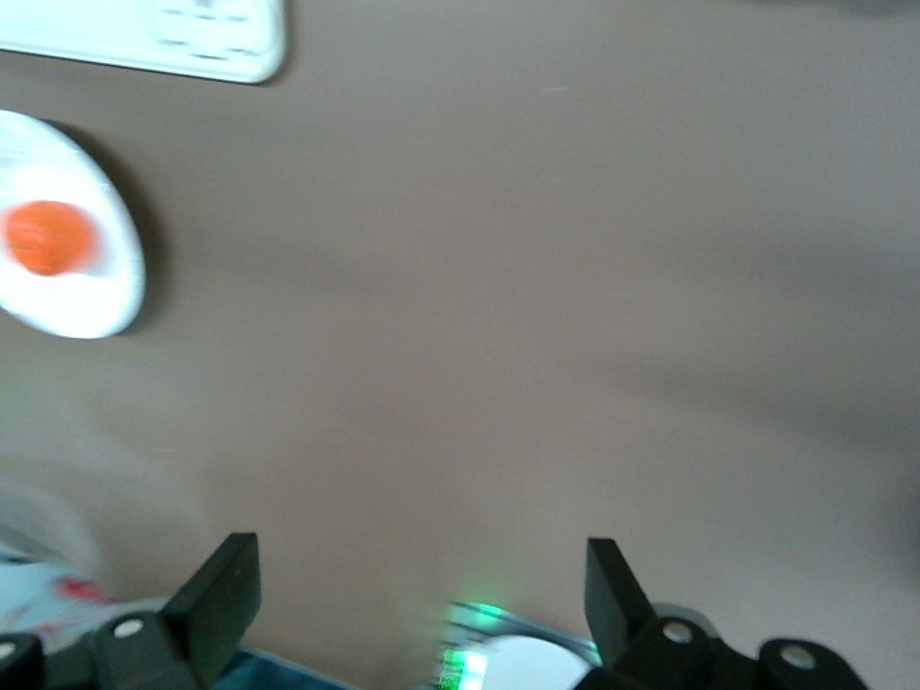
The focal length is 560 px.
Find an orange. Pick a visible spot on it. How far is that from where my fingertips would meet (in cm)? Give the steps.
Where the fingertips would meet: pixel (426, 549), depth ≈ 16.4 cm
Orange: pixel (51, 237), depth ≈ 51.6 cm
Ahead = object depth − fingertip depth = 51.6 − 16.4 = 35.2 cm
Right of the fingertips ≈ -37.6 cm
Down from the fingertips ≈ -16.2 cm
Straight-line distance = √(ahead² + right² + down²) = √(35.2² + (-37.6)² + (-16.2)²) = 54.0 cm
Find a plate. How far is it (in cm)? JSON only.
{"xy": [101, 295], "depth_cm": 56.7}
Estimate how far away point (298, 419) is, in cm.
60.4
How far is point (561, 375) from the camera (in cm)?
49.6
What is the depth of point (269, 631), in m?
0.798
